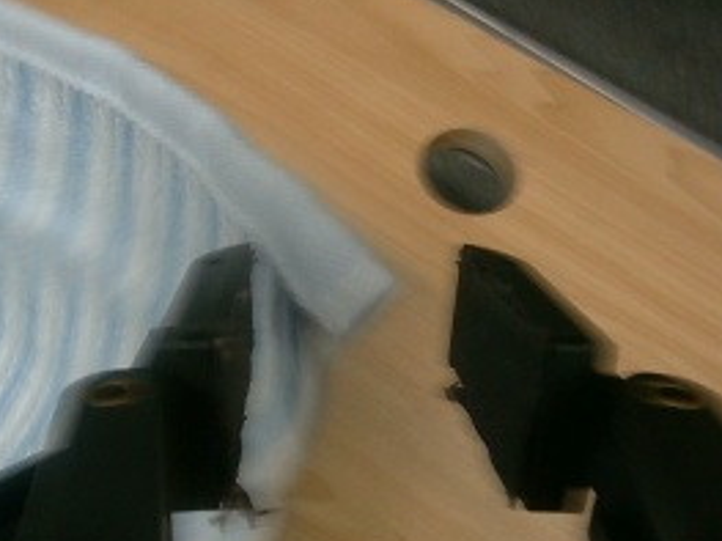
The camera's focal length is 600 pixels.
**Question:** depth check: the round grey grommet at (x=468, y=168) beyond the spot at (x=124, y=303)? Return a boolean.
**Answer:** true

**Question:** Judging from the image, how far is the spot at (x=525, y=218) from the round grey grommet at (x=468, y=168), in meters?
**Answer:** The spot at (x=525, y=218) and the round grey grommet at (x=468, y=168) are 0.037 m apart.

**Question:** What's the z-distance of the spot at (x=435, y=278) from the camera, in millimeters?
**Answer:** From the viewpoint of this photo, the spot at (x=435, y=278) is 277 mm away.

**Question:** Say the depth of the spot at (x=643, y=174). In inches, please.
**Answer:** The estimated depth of the spot at (x=643, y=174) from the camera is 12.6 in.

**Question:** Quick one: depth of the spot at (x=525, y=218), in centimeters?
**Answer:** The estimated depth of the spot at (x=525, y=218) from the camera is 29.8 cm.

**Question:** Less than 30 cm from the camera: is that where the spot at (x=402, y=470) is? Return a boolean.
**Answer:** true

